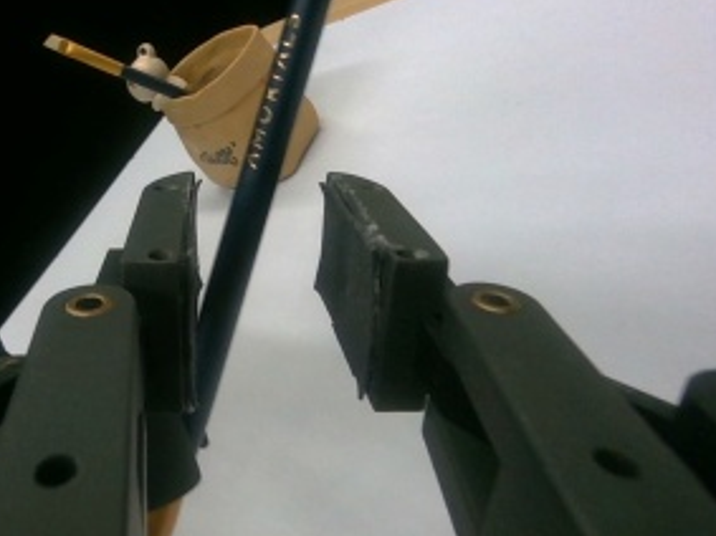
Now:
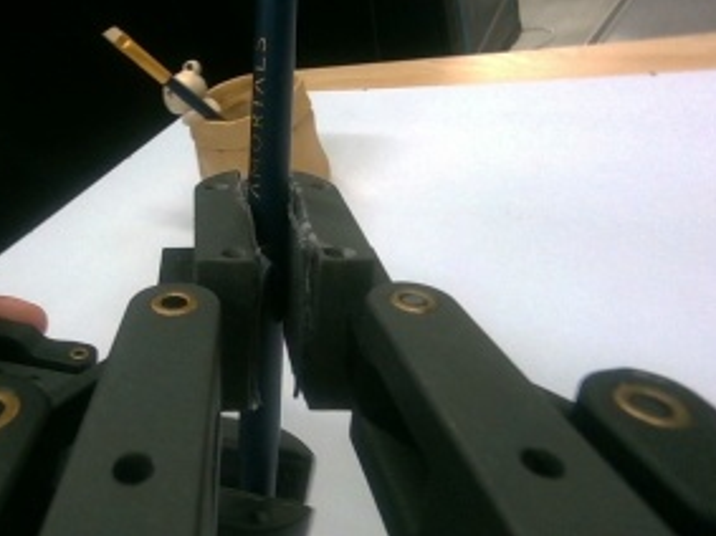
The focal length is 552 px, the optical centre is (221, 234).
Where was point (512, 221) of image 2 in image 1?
[515, 110]
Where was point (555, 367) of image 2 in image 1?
[586, 258]
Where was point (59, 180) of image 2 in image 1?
[89, 199]
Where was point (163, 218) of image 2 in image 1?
hidden
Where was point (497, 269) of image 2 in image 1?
[506, 167]
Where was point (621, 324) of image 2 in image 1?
[653, 190]
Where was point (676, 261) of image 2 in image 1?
[708, 101]
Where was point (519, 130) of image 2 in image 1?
[508, 9]
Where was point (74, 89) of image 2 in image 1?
[79, 107]
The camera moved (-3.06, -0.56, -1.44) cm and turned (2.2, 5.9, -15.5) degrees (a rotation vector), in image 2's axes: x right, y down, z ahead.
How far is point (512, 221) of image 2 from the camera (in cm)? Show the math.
In image 1: (515, 110)
Lens distortion: small
Corrected for the turn = (515, 110) rotated by (-2.2, -5.9, 15.5) degrees = (463, 208)
Shift in x = 463 - 512 = -49 px
Pixels from centre = 463 - 221 = 242 px
Depth = (focal length · move right - pixels from centre · move ahead) / shift = (552 · (-3.06) - 242 · (-1.44)) / (-49) = (-1689.12 - (-348.48)) / (-49) = -1340.64 / (-49) = 27.4 cm
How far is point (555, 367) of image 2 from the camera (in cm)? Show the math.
In image 1: (586, 258)
Lens distortion: small
Corrected for the turn = (586, 258) rotated by (-2.2, -5.9, 15.5) degrees = (491, 361)
Shift in x = 491 - 555 = -64 px
Pixels from centre = 491 - 221 = 270 px
Depth = (focal length · move right - pixels from centre · move ahead) / shift = (552 · (-3.06) - 270 · (-1.44)) / (-64) = (-1689.12 - (-388.8)) / (-64) = -1300.32 / (-64) = 20.3 cm
